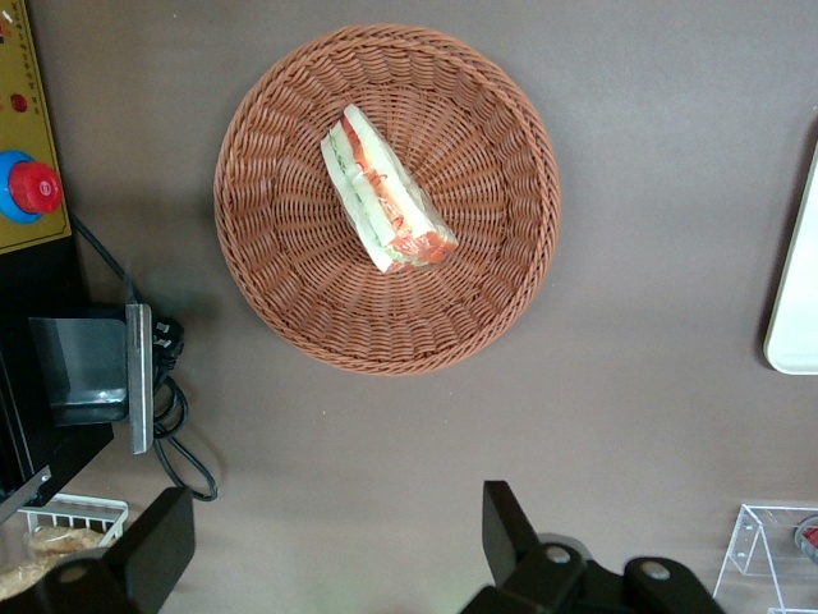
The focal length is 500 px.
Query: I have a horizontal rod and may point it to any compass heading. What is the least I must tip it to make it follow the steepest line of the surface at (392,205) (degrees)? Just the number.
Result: 42
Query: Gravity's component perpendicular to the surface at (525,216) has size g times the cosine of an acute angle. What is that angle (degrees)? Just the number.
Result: 65
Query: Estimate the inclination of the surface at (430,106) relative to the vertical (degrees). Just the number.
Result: 83
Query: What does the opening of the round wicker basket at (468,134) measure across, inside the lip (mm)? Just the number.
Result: 274
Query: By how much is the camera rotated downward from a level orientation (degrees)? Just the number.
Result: 71
